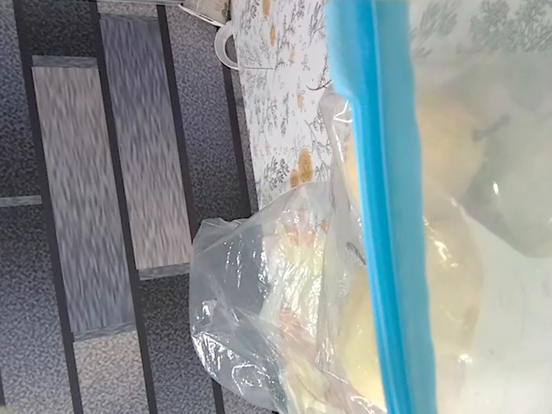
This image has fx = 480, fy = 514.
[INFO] distance camera to the point at (151, 236) (millimetres): 724
[INFO] farther from lens, the point at (28, 388) or the point at (422, 8): point at (28, 388)
[INFO] the point at (101, 56) distance from lens (millimetres): 752
[INFO] the point at (76, 105) distance from viewpoint (millimetres): 729
[INFO] Euclidean distance the point at (62, 85) to the point at (151, 236) (millimetres): 223
[INFO] the point at (62, 85) observed depth (millimetres): 729
